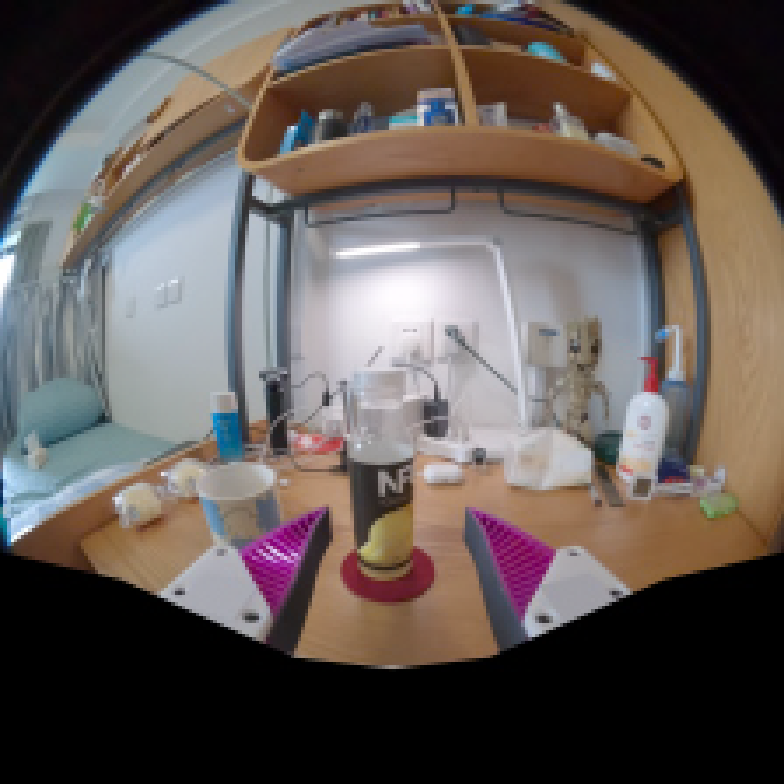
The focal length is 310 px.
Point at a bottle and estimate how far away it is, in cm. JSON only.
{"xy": [379, 442], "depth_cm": 22.3}
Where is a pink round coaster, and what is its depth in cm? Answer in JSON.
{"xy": [421, 579], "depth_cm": 24.1}
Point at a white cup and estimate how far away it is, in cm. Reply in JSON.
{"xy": [250, 516], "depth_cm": 23.3}
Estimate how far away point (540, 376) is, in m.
0.579
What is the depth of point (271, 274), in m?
0.686
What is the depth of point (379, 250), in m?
0.624
